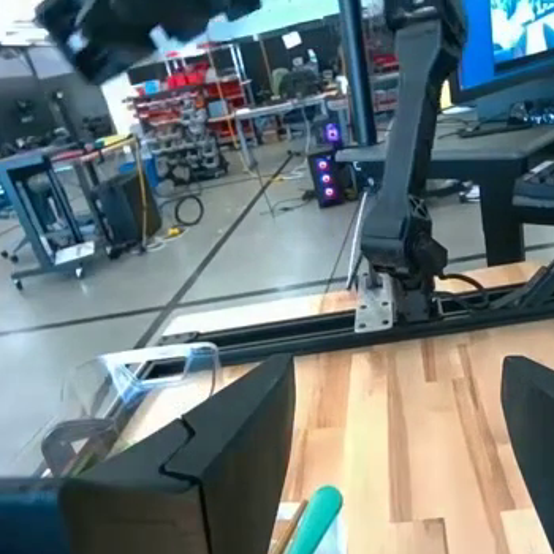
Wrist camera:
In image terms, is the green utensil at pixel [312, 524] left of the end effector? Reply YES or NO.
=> YES
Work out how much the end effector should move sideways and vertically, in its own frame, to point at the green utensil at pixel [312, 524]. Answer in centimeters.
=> left 3.6 centimeters, down 19.4 centimeters
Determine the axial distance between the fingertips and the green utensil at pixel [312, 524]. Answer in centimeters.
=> 15.3 centimeters
